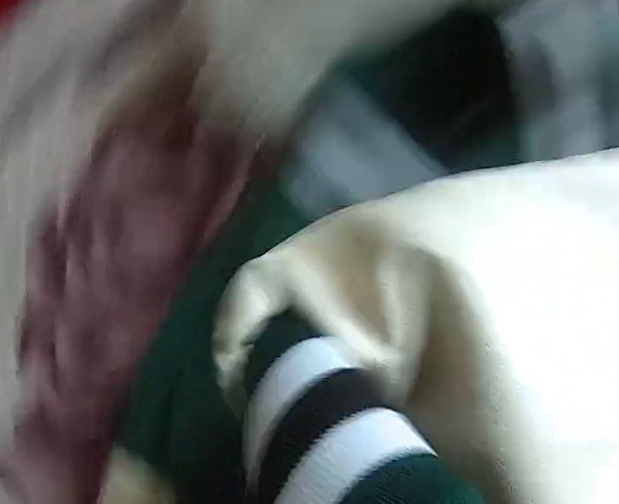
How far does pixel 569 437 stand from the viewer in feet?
0.368

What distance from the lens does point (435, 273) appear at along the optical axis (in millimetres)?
127

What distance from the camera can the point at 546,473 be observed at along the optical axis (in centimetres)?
10.8

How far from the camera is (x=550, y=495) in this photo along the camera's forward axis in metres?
0.106

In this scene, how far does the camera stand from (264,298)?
13.5cm

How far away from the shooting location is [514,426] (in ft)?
0.370

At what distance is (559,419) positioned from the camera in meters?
0.114

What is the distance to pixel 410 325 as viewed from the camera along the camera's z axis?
129 millimetres
